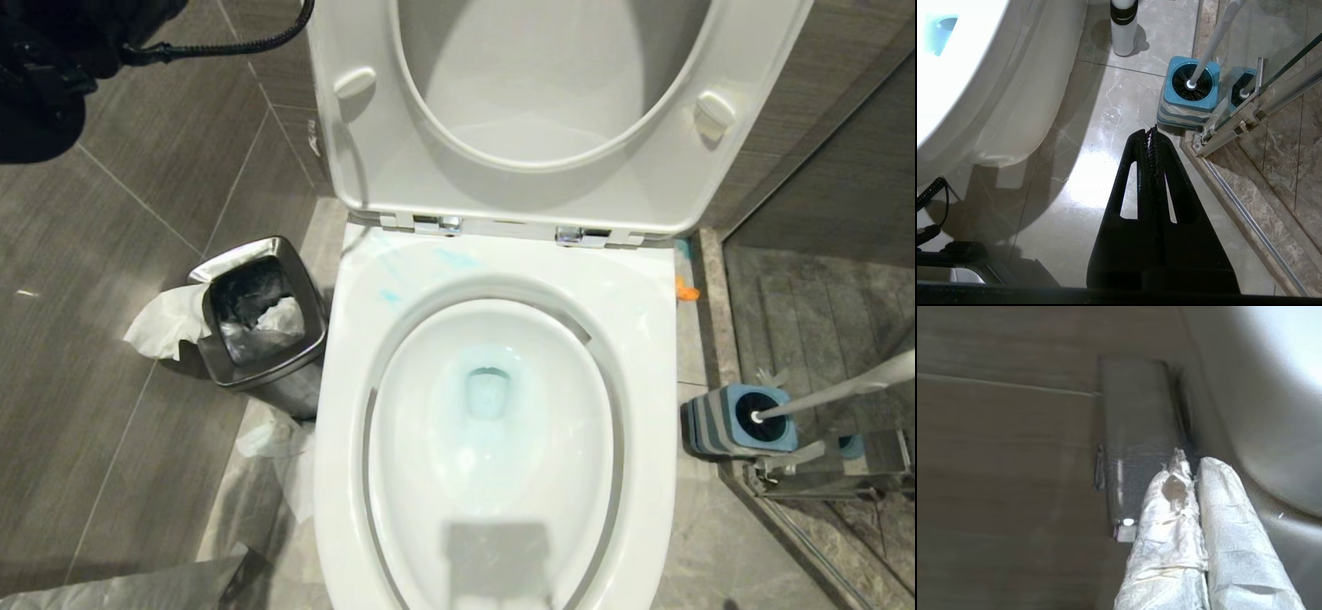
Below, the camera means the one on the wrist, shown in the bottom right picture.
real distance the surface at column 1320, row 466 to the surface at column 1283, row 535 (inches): 0.9
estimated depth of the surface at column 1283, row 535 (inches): 5.1
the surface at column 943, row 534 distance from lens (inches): 18.9
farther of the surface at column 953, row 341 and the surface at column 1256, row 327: surface at column 953, row 341
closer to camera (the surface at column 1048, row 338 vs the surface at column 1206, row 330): surface at column 1206, row 330
